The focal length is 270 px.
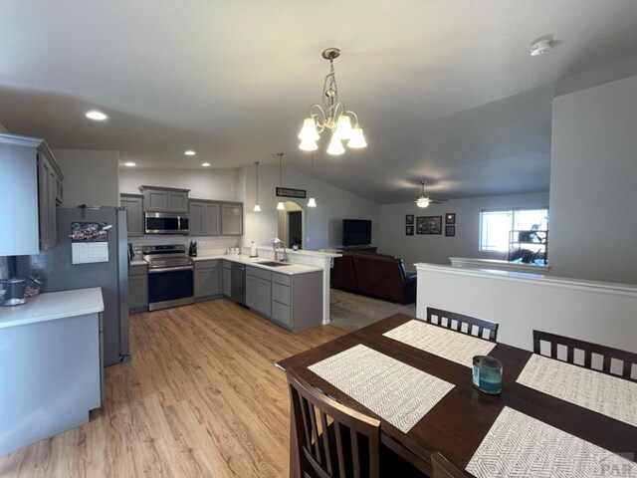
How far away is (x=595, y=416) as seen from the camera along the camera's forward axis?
988 millimetres

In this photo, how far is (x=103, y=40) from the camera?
1647 mm

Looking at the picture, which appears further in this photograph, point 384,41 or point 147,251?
point 147,251

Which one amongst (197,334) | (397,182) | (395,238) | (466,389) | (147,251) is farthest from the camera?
(395,238)

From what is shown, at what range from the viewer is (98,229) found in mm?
2734

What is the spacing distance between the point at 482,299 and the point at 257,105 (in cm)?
295

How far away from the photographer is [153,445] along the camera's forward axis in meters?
1.86

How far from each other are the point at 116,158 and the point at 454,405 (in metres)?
5.00

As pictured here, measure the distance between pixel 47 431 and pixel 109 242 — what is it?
5.27 ft

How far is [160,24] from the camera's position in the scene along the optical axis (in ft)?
5.09

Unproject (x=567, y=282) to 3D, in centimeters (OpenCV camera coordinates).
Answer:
(200, 35, 218)

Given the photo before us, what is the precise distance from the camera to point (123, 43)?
169cm

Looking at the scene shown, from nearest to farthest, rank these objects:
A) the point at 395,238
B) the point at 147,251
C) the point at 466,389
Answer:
1. the point at 466,389
2. the point at 147,251
3. the point at 395,238

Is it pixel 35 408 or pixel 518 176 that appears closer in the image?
pixel 35 408

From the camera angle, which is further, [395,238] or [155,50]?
[395,238]

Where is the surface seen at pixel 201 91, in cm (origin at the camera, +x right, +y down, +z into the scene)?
(-102, -129, 238)

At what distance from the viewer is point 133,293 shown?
4.46 metres

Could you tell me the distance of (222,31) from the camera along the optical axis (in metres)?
1.65

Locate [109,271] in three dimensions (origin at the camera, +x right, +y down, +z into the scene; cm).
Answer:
(-216, 34, 282)

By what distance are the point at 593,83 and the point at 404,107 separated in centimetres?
168

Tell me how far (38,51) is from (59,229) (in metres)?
1.54

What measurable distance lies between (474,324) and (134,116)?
3553 millimetres

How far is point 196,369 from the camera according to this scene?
282 cm
